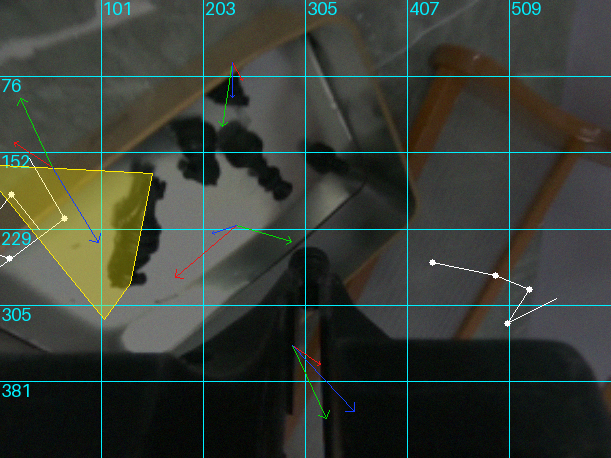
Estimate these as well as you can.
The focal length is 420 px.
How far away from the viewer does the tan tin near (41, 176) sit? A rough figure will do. That's 158 millimeters.
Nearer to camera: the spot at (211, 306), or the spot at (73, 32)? The spot at (73, 32) is closer to the camera.
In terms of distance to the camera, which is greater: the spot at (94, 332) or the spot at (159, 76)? My answer is the spot at (94, 332).
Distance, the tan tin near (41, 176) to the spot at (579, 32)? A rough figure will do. The distance is about 347 millimeters.
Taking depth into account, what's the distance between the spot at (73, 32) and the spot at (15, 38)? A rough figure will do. approx 18 millimeters
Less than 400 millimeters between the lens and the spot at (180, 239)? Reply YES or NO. YES
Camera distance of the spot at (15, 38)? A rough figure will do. Roughly 148 millimeters.
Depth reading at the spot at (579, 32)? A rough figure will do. It's 288 millimeters away.
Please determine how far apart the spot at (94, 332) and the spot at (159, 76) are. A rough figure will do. Around 129 millimeters.
